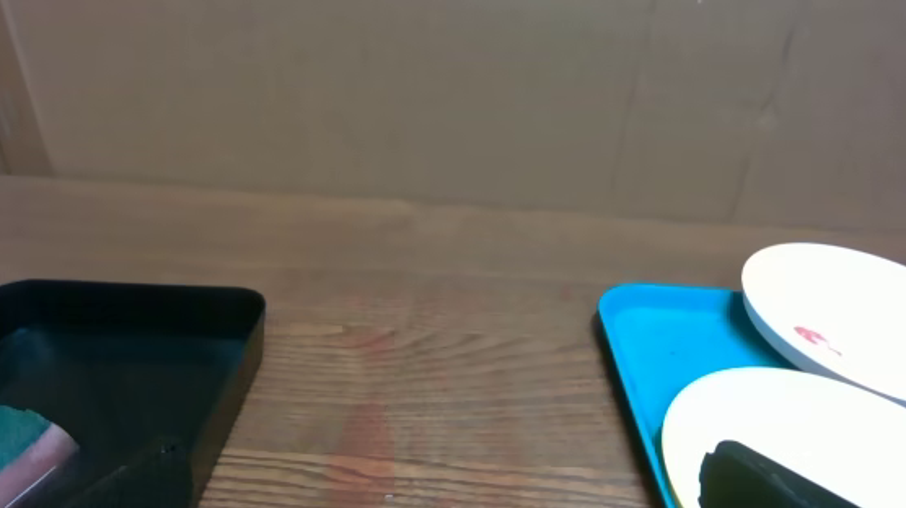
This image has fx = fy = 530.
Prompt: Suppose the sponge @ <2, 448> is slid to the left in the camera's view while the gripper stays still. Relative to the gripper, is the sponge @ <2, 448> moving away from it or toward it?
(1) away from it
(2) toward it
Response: 1

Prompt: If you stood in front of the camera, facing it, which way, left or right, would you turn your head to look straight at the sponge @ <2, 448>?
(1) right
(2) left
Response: 1

